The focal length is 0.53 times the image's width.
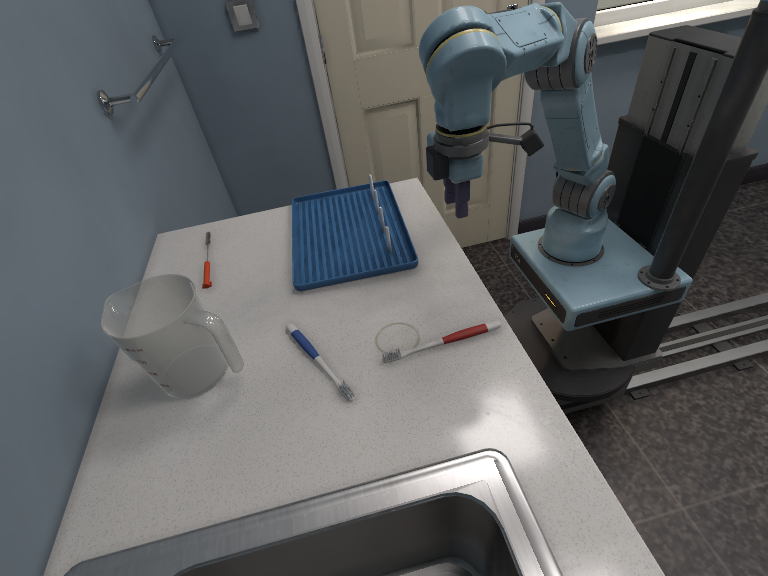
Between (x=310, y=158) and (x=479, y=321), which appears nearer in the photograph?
(x=479, y=321)

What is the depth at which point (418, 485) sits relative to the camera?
0.476m

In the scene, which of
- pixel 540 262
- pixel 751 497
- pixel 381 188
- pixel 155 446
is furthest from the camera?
pixel 751 497

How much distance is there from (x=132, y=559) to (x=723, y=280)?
2301 mm

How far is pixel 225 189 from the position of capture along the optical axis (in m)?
1.735

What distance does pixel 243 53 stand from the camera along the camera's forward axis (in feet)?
4.770

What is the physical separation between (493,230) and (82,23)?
1829mm

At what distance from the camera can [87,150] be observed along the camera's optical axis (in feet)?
2.465

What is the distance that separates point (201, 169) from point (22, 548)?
1248mm

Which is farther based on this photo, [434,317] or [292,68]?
[292,68]

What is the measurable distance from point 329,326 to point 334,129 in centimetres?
122.5

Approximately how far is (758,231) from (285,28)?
2.369 metres

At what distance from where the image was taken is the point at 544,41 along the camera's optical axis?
548mm

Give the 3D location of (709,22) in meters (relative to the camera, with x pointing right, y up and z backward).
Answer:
(1.312, 1.070, -1.684)

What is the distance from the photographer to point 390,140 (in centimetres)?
177.8

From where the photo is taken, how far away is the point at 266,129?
163.3 cm

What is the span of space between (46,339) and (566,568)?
0.664 m

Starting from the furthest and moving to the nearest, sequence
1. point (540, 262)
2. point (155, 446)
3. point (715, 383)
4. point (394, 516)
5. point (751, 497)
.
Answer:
point (715, 383)
point (751, 497)
point (540, 262)
point (155, 446)
point (394, 516)

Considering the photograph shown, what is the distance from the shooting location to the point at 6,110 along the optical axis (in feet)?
1.875

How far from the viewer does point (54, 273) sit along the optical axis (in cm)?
58.9

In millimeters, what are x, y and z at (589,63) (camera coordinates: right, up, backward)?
(329, 360, -669)

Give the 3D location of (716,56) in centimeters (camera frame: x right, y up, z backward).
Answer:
(63.9, 44.5, -80.3)

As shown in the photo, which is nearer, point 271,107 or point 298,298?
point 298,298
